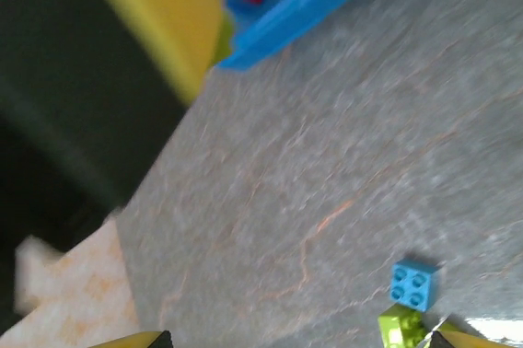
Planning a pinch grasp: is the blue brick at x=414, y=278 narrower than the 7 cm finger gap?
yes

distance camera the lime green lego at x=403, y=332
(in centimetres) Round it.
29

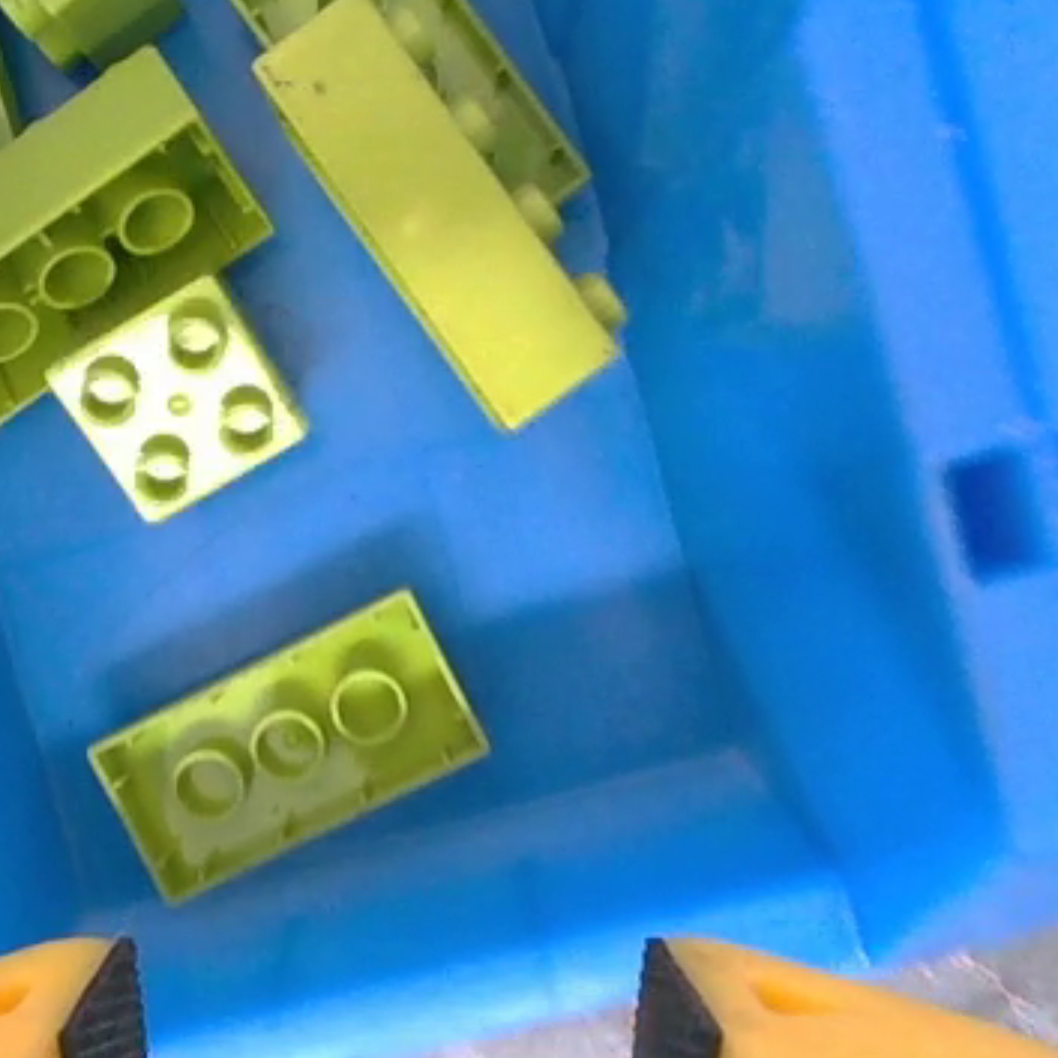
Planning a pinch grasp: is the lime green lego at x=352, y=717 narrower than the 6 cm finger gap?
yes

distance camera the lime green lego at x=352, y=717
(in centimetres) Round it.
20

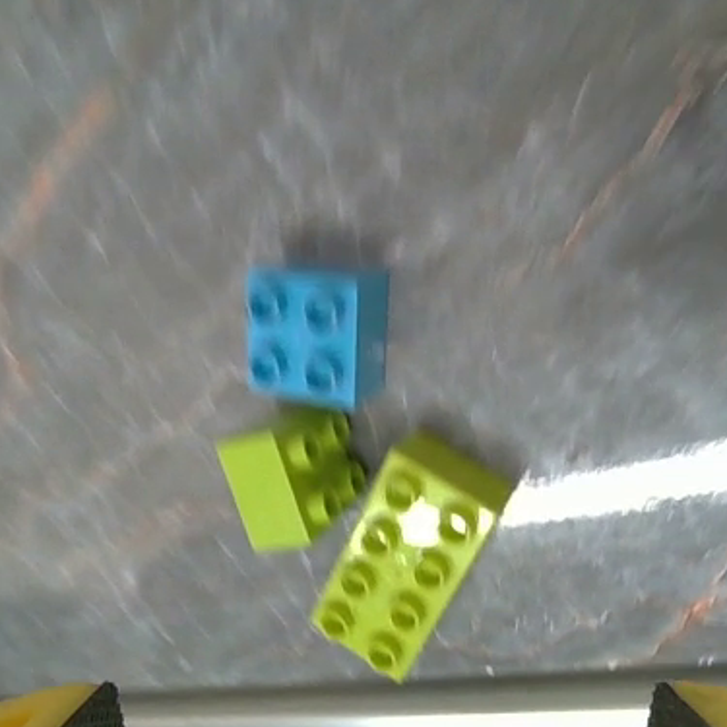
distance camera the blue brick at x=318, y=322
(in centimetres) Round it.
19

